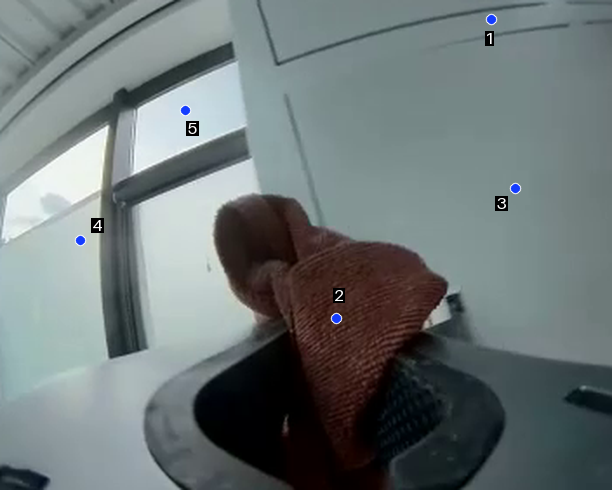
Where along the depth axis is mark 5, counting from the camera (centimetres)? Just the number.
112.1
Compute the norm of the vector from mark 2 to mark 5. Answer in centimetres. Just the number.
138.5
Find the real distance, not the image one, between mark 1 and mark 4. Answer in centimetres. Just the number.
159.7
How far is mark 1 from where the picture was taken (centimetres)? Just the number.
13.2
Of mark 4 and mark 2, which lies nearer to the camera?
mark 2
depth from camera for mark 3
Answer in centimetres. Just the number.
11.8
